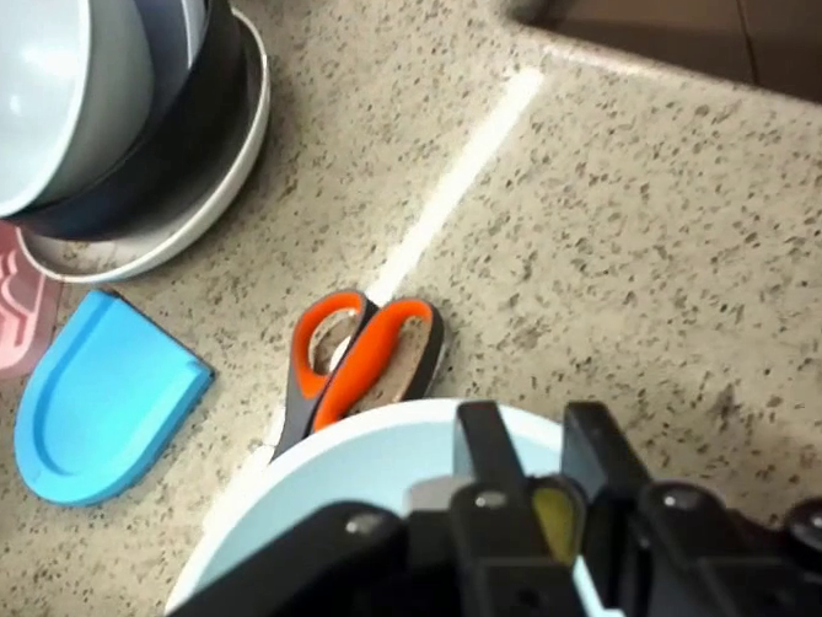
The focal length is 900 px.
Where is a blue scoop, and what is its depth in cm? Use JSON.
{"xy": [118, 381], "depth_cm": 46.7}
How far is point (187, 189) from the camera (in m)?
0.451
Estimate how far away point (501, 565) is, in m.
0.104
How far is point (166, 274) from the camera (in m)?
0.488
